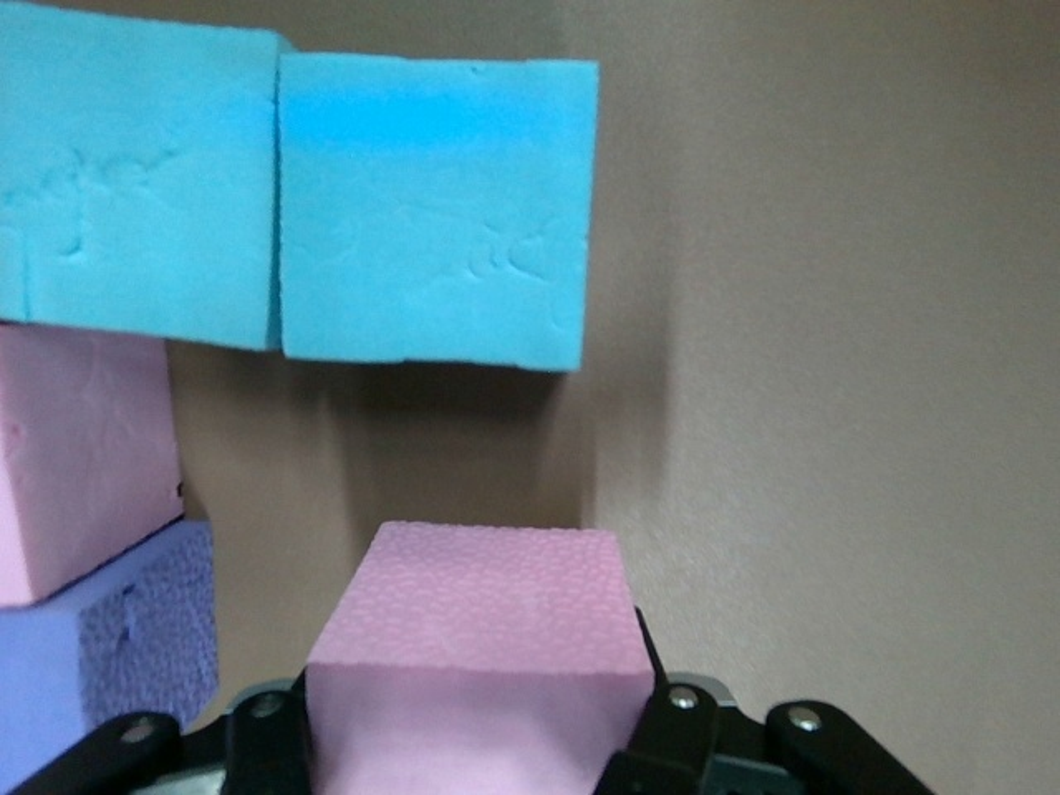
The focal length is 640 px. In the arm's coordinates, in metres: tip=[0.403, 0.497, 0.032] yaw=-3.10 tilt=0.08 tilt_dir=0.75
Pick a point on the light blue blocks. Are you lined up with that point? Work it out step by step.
Light blue blocks: at (429, 206)
Where the gripper would land: (491, 633)
Offset right in the picture ≈ -0.007 m
Offset up in the picture ≈ 0.102 m
Picture right, in the arm's axes = (cos(yaw), sin(yaw)) = (cos(-3.10), sin(-3.10)) = (-0.999, -0.042)
Picture up, in the arm's axes = (-sin(yaw), cos(yaw)) = (0.042, -0.999)
Move = offset right × picture right + offset up × picture up = -0.007 × (-0.999, -0.042) + 0.102 × (0.042, -0.999) = (0.011, -0.102) m
Goal = tip + move = (0.403, 0.497) + (0.011, -0.102) = (0.414, 0.395) m
Length of the move = √(0.011² + (-0.102)²) = 0.103 m
Lined up (within 0.02 m)? 0.103 ≥ 0.02, so no
